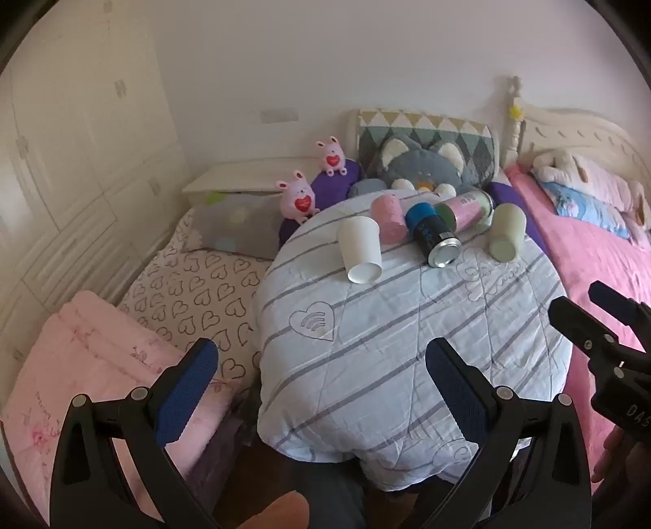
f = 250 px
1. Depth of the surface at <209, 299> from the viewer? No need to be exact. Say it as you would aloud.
nine hundred seventy-one millimetres
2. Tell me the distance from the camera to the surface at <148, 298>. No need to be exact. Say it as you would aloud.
one thousand seventeen millimetres
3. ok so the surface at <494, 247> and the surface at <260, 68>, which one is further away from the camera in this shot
the surface at <260, 68>
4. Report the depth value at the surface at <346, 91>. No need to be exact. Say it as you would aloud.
one thousand eighty-six millimetres
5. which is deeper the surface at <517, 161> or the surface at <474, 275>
the surface at <517, 161>
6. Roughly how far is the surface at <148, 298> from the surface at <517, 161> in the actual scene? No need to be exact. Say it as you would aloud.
two thousand fifteen millimetres
